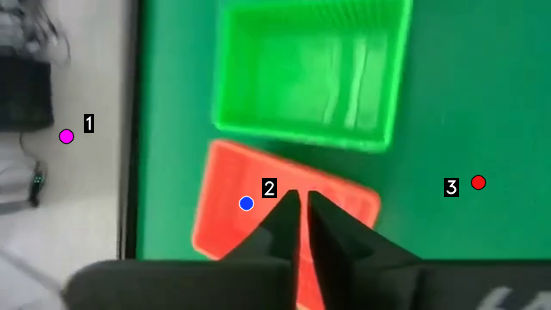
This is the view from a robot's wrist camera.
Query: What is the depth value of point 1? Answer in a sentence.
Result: By my estimate, point 1 is 71.1 inches from the camera.
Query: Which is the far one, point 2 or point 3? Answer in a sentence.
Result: Comparing how far point 2 and point 3 are from the camera, the farther is point 2.
